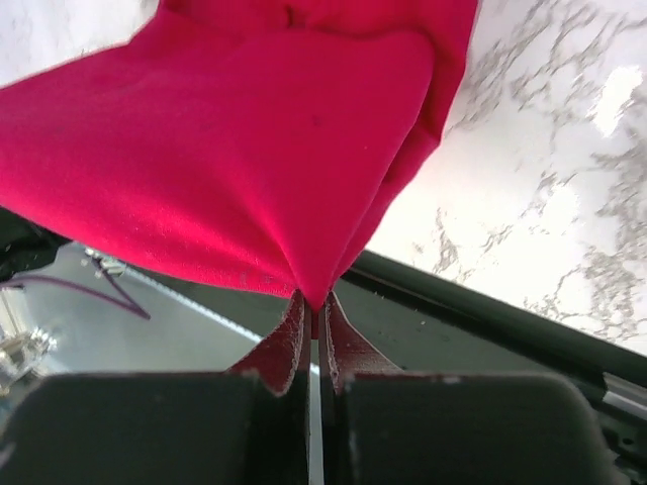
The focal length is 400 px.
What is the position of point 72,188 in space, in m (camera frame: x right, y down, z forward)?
(-0.105, -0.023, 0.164)

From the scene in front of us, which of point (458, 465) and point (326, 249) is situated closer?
point (458, 465)

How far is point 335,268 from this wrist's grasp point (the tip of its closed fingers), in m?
0.02

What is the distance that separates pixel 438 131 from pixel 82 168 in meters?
0.20

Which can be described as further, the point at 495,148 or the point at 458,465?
the point at 495,148

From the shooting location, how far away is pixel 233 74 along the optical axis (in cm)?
22.4

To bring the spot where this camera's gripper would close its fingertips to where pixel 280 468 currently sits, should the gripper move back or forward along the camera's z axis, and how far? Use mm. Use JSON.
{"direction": "back", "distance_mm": 94}

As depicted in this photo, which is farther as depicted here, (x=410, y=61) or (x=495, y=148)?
(x=495, y=148)

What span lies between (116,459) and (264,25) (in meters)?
0.28

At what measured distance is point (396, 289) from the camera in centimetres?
32.3

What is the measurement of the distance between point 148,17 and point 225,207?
0.869 ft

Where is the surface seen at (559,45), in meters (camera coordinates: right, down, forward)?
(0.124, -0.103, 0.204)

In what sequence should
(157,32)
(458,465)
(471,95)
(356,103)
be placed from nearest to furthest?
(458,465) < (356,103) < (471,95) < (157,32)

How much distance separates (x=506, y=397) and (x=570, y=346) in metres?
0.30

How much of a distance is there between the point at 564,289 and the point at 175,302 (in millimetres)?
404

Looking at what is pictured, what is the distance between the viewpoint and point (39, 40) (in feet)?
1.29

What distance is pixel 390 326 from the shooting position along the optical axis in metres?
0.34

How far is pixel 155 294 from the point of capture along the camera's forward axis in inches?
19.31

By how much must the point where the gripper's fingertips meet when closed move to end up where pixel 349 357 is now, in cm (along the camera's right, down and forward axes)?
(0.8, 0.4, -6.4)

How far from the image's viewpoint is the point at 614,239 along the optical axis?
231 millimetres

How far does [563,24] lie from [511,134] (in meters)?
0.06

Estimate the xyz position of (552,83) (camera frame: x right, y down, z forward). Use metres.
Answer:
(0.125, -0.087, 0.212)

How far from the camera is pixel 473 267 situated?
0.924 ft

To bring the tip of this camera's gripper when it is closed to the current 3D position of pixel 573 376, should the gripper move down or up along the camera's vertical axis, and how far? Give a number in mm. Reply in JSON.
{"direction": "down", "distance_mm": 75}

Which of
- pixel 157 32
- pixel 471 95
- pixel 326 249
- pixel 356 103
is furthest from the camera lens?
pixel 157 32

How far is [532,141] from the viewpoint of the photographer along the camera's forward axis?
0.23 m

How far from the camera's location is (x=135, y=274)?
1.610ft
